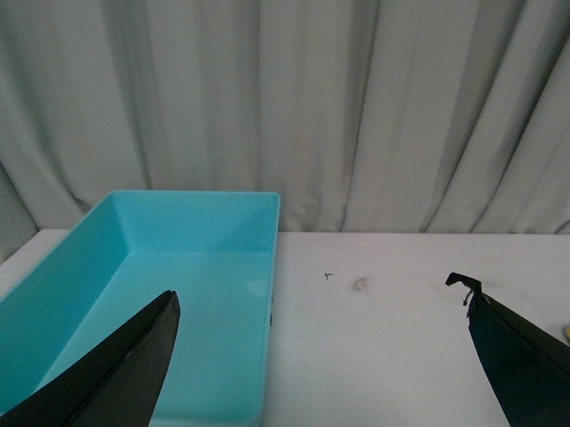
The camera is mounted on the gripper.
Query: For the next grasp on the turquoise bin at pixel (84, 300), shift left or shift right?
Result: Left.
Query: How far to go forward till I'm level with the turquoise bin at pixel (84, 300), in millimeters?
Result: Roughly 241 millimeters.
